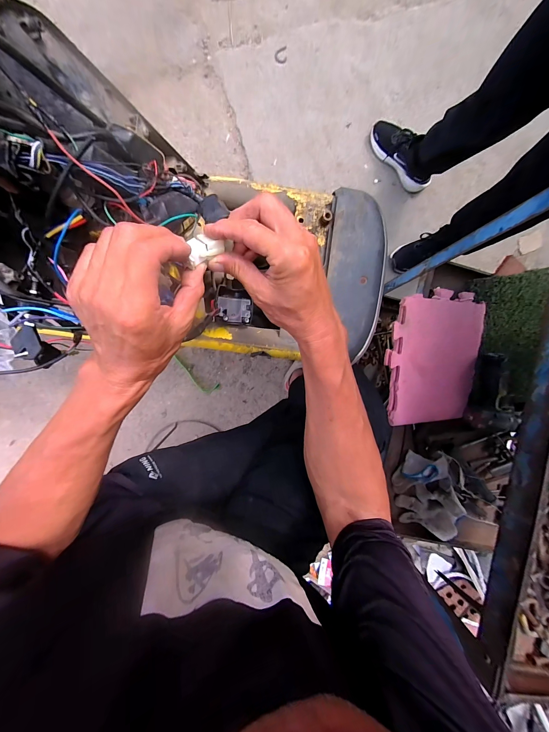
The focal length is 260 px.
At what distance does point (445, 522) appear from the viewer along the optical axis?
61.2 centimetres

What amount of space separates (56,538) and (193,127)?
1185mm

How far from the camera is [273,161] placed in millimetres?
920

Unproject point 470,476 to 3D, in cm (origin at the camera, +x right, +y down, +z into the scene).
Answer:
(47.4, 26.8, 63.8)

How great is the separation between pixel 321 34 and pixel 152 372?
51.99 inches

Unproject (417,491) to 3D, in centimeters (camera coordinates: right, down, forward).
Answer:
(34.5, 30.2, 63.5)

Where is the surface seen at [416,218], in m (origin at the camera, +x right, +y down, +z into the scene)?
(0.526, -0.548, 0.979)

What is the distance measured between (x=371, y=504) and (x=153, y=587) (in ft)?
0.763

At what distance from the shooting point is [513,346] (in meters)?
0.597

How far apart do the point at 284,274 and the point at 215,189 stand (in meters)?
0.268

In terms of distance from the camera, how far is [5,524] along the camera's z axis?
0.239 meters

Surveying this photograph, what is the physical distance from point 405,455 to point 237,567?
1.682ft

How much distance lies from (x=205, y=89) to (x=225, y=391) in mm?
1041

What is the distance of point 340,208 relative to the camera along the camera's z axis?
392 millimetres

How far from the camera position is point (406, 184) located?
907 mm

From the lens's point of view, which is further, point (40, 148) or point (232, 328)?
point (232, 328)

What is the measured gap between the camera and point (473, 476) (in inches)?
25.17

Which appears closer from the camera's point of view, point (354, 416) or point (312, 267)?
point (312, 267)

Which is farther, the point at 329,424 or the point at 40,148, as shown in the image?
the point at 329,424

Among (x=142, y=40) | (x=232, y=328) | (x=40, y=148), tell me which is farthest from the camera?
(x=142, y=40)

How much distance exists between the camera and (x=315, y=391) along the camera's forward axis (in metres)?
0.301

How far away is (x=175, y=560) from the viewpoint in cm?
25.1

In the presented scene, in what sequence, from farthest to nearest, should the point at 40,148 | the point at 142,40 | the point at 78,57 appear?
the point at 142,40 → the point at 78,57 → the point at 40,148
